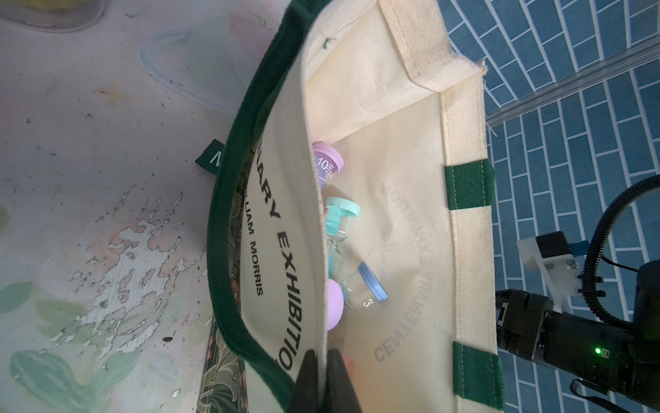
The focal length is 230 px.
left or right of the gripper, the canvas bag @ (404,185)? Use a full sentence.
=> Relative to the gripper, the canvas bag @ (404,185) is on the right.
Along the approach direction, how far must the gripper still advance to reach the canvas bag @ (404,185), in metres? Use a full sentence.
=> The remaining forward travel before the fingers are even with the canvas bag @ (404,185) is 0.178m.
